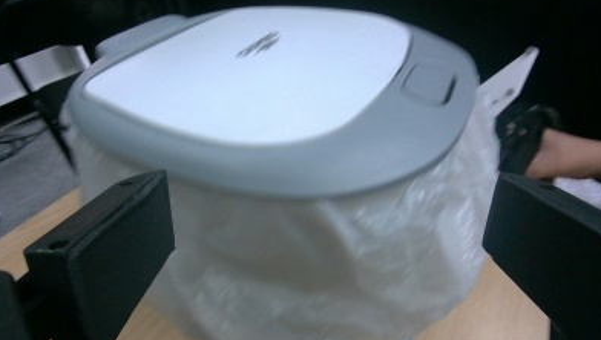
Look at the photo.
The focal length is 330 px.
<question>i need the depth for the point at 299,262
Answer in a sentence.</question>
<answer>The point at 299,262 sits about 0.140 meters away.</answer>
<question>Tell me if the crinkled bag @ 318,271 is beyond 0.3 meters from the camera. Reply YES or NO. It may not be in the frame, in which case answer "null".</question>
<answer>NO</answer>
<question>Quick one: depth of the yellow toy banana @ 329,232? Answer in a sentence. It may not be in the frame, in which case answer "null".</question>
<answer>null</answer>
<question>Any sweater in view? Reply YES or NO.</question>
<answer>NO</answer>
